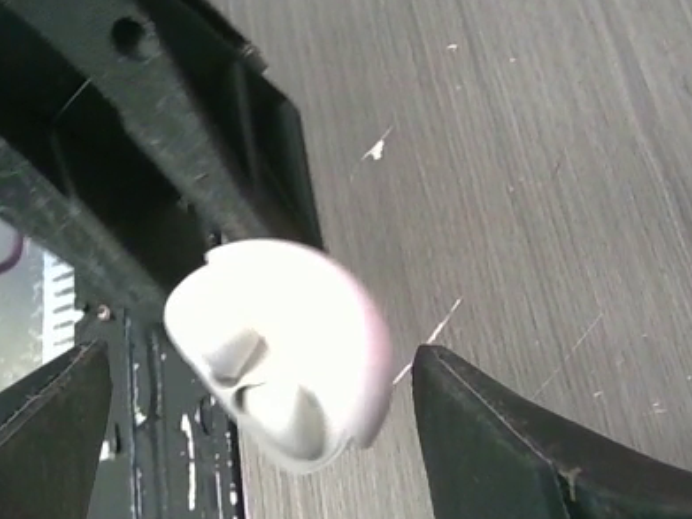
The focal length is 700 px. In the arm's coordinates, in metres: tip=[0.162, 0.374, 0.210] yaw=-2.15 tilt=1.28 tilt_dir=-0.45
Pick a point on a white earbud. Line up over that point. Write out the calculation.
White earbud: pixel (276, 328)
Going straight down, the gripper lands at: (260, 357)
Gap right in the image ≈ 0.013 m
Gap up in the image ≈ -0.001 m
Image right, in the arm's axes = (cos(yaw), sin(yaw)) = (cos(-2.15), sin(-2.15)) = (-0.547, -0.837)
Image up, in the arm's axes = (-sin(yaw), cos(yaw)) = (0.837, -0.547)
Move = gap right × image right + gap up × image up = 0.013 × (-0.547, -0.837) + (-0.001) × (0.837, -0.547) = (-0.008, -0.010) m
Goal = tip + move = (0.162, 0.374) + (-0.008, -0.010) = (0.154, 0.364) m
Length of the move = √((-0.008)² + (-0.010)²) = 0.013 m
Lined up before moving (within 0.02 m)? 0.013 < 0.02, so yes
